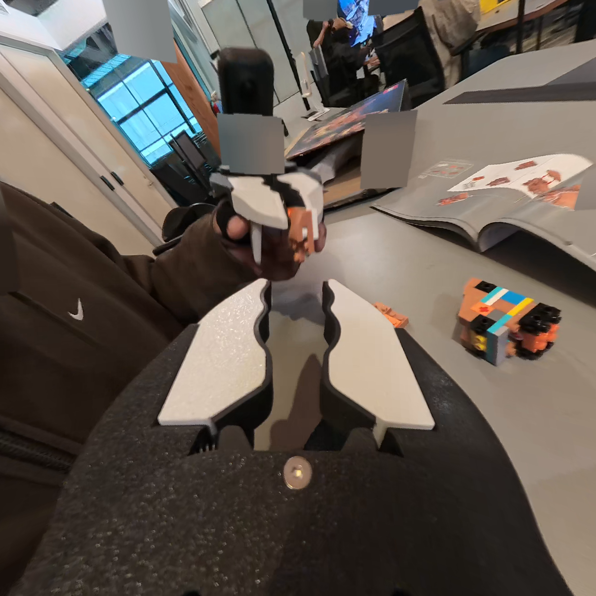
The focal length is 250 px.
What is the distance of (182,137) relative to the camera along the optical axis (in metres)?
2.210

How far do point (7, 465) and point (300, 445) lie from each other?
6.64 inches

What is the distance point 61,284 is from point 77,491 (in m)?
0.262

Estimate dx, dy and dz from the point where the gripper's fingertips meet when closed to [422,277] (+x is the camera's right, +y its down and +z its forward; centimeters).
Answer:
(11.8, -1.1, 9.1)

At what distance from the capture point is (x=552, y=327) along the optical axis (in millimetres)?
138

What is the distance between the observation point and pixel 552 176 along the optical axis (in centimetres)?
22.3

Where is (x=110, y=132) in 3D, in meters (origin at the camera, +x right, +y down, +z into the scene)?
(-2.419, -2.143, 3.229)

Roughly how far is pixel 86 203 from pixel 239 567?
10.440 ft

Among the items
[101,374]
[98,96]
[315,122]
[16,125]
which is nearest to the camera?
[101,374]

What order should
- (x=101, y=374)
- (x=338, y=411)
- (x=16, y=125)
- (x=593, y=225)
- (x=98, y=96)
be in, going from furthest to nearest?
(x=98, y=96) → (x=16, y=125) → (x=101, y=374) → (x=593, y=225) → (x=338, y=411)

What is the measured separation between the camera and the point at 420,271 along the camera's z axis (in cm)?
24.3

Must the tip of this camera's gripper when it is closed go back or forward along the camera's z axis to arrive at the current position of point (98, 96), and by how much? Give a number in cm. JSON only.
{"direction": "forward", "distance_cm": 366.9}

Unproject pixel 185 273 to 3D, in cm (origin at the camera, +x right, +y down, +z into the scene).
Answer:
(-14.7, -3.2, 32.7)

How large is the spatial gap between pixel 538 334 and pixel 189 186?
229.1 cm

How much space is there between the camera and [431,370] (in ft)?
0.254

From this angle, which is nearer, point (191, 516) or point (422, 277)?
point (191, 516)

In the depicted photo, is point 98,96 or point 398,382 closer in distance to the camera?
point 398,382

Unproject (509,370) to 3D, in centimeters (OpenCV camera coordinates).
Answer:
(13.0, 4.5, 15.4)

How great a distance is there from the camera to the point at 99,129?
9.935ft

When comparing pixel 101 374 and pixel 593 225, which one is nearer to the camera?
pixel 593 225

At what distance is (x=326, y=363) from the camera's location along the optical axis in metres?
0.079

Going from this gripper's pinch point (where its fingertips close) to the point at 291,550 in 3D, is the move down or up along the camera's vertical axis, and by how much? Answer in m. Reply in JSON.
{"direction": "down", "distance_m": 0.049}

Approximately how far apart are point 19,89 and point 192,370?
3.591m

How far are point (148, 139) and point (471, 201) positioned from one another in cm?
569.5

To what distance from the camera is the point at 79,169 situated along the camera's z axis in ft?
8.087

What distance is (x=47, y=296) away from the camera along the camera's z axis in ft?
0.715

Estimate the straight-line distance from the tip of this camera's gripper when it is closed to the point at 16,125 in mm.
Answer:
3322
